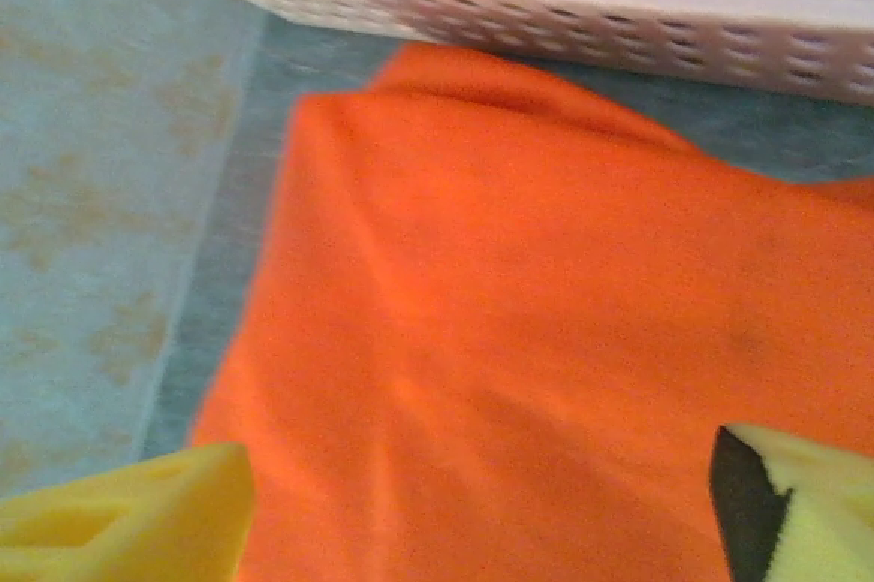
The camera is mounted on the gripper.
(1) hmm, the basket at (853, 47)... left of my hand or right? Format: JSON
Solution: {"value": "right"}
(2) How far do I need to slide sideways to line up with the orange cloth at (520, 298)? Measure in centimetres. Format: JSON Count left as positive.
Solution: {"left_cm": -1.0}
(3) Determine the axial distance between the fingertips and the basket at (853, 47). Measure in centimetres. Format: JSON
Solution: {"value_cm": 6.1}
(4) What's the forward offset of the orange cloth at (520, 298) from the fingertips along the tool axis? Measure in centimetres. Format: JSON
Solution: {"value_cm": 5.5}
